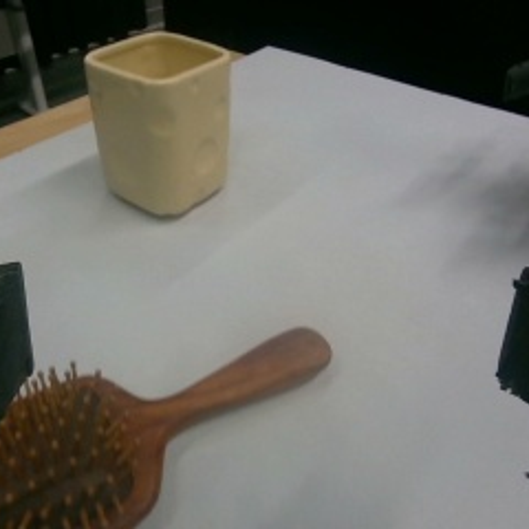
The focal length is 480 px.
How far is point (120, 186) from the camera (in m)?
0.377
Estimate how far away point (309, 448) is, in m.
0.240
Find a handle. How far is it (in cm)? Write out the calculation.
Position in the image: (289, 358)
Edge pixels: (161, 423), (324, 341)
Size in pixels = √((324 − 161)² + (423 − 341)²) = 182 px
True size ≈ 9.9 cm
Depth = focal length × true size ÷ size in pixels = 480 × 9.9 ÷ 182 = 26.1 cm
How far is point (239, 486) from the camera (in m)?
0.225
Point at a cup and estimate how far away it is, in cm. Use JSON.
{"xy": [164, 146], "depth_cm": 32.7}
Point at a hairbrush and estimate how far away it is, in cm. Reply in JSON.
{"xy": [69, 474], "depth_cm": 20.2}
